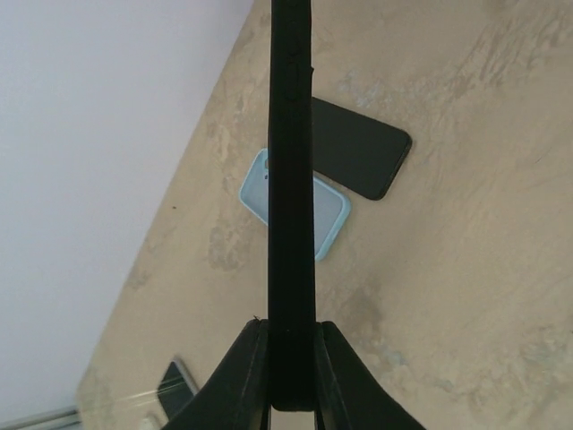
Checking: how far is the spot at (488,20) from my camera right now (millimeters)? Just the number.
294
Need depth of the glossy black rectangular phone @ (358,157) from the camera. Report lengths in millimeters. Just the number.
346
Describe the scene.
A dark gripper is seen from above, over a mottled tan surface with a pale area along the left. A black phone-like slab and a light blue phone case lie close together, partly hidden by the gripper. Another dark phone-like object is near the bottom left.
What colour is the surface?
The surface is a mottled tan or beige.
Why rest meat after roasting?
So it keeps more of its juices
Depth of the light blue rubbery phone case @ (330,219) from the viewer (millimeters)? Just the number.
359
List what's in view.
Light blue phone case, two dark phone-like slabs, black gripper
